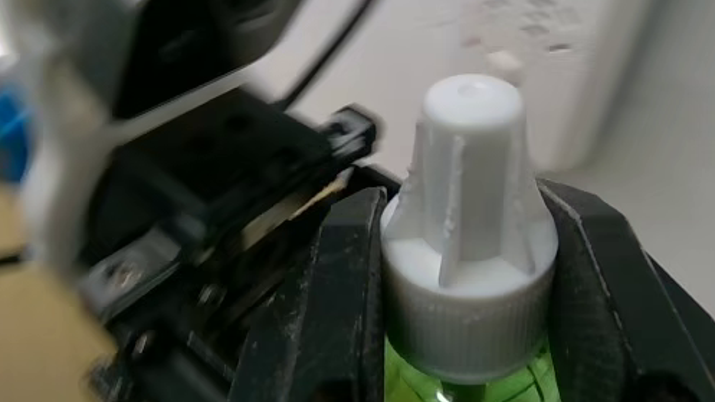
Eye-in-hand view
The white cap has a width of 0.024 metres.
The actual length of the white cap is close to 0.044 metres.
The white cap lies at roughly 0.073 metres from the camera.
